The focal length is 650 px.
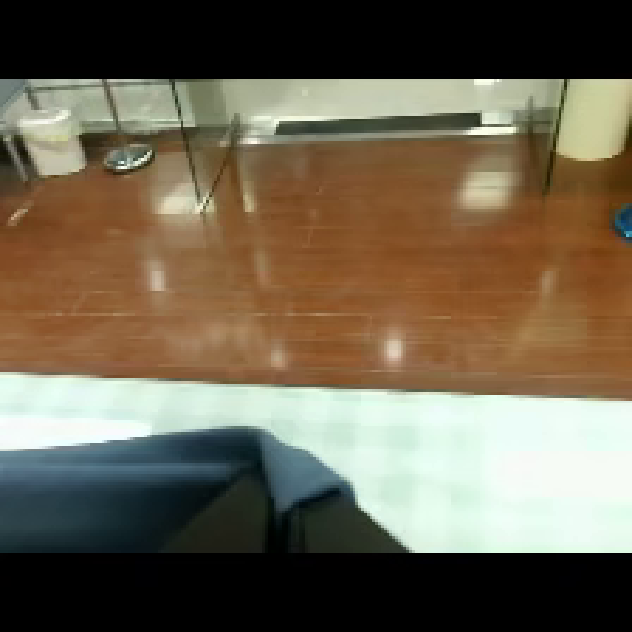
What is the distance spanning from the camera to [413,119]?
1.501 m
